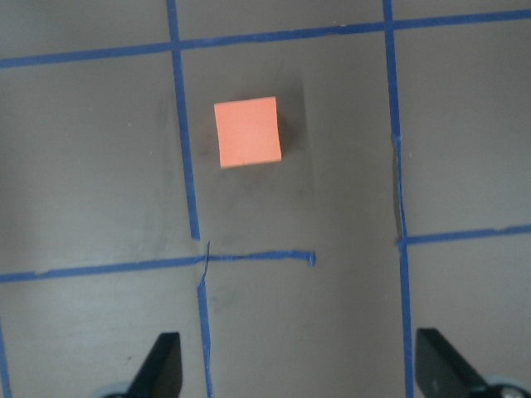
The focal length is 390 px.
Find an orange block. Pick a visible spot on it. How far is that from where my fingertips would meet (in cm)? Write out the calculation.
Where the fingertips would meet: pixel (295, 338), depth ≈ 16.0 cm
Orange block: pixel (247, 126), depth ≈ 37.5 cm
Forward = object depth - fingertip depth = 37.5 - 16.0 = 21.5 cm
Right of the fingertips ≈ -3.1 cm
Down from the fingertips ≈ -13.0 cm
Straight-line distance = √(forward² + right² + down²) = √(21.5² + (-3.1)² + (-13.0)²) = 25.3 cm
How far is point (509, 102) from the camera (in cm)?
43.0
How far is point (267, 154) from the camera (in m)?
0.378
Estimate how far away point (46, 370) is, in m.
0.458
